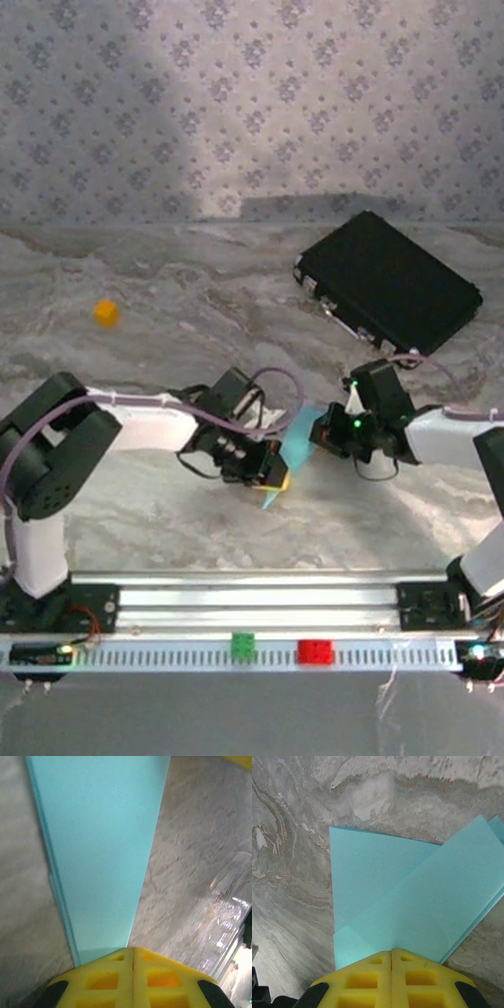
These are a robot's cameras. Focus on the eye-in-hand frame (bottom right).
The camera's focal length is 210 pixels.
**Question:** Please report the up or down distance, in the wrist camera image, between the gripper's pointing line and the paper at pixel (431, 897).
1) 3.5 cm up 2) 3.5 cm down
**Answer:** 1

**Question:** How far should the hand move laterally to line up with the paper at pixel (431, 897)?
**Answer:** 1.4 cm to the right.

